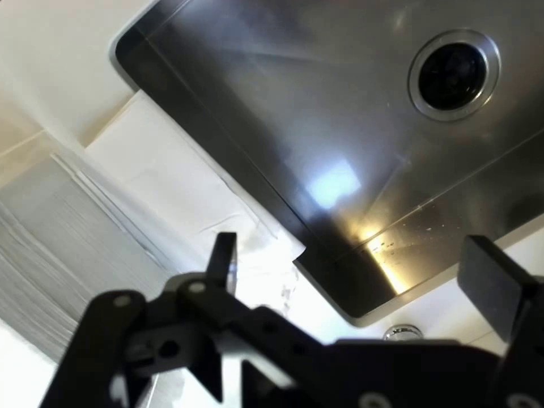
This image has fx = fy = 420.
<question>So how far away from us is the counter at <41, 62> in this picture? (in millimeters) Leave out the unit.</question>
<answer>372</answer>
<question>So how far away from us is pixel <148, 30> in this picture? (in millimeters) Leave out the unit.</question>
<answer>514</answer>
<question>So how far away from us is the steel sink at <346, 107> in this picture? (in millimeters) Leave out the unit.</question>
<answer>557</answer>
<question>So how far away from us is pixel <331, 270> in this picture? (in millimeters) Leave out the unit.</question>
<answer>626</answer>
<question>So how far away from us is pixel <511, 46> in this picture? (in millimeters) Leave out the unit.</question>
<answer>527</answer>
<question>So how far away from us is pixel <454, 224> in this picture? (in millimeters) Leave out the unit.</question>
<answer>608</answer>
